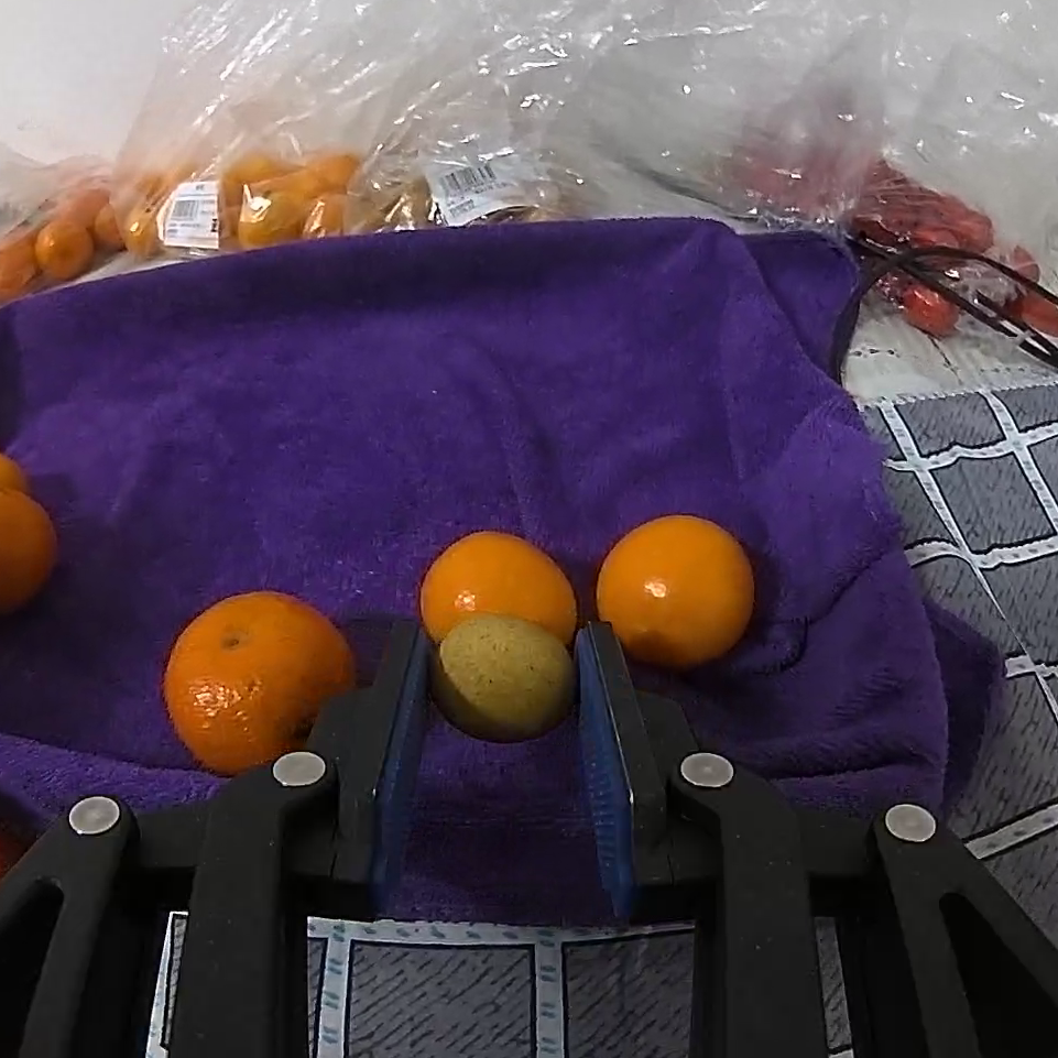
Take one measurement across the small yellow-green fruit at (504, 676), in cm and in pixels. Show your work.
Physical size: about 2.2 cm
Opposite edges: (504, 614), (504, 742)
Size in pixels = 742 - 614 = 128 px
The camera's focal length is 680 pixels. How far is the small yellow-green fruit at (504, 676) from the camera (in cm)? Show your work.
Depth = focal length * physical size / size in pixels = 680 * 2.2 / 128 = 11.7 cm
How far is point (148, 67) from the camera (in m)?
0.34
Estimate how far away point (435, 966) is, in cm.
10.6
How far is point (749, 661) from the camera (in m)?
0.14
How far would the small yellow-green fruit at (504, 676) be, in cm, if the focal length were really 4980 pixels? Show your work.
Depth = focal length * physical size / size in pixels = 4980 * 2.2 / 128 = 85.6 cm
